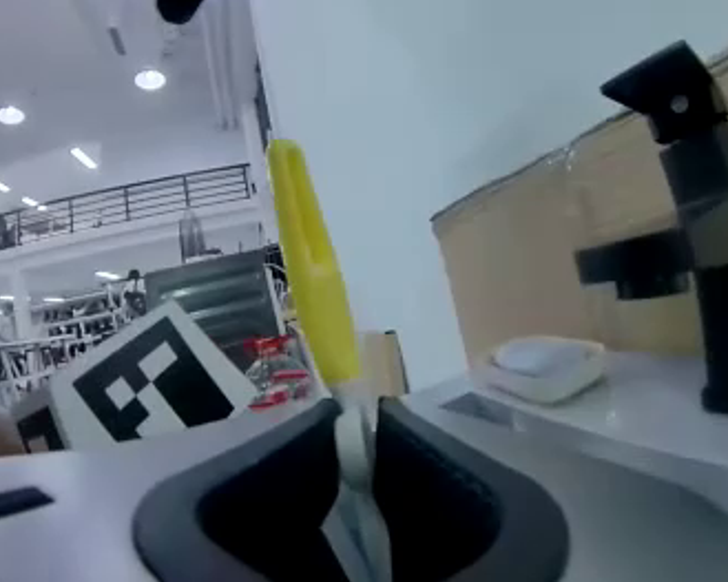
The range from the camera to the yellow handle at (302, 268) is 4.1 inches.
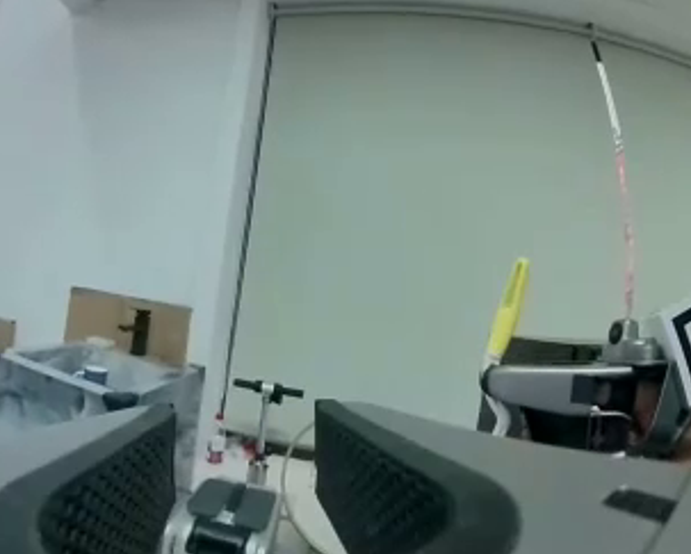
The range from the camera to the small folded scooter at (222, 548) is 25.1 inches.
